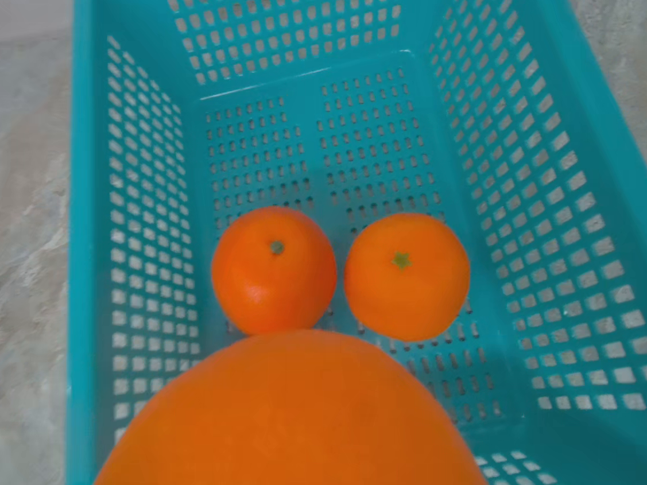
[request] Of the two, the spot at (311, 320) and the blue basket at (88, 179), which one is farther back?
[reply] The spot at (311, 320)
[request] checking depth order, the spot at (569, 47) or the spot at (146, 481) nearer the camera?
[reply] The spot at (146, 481)
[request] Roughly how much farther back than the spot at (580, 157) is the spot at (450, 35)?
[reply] Roughly 9.7 cm
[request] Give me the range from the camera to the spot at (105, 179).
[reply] Roughly 20.2 cm
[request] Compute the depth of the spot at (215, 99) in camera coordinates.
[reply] Roughly 33.4 cm
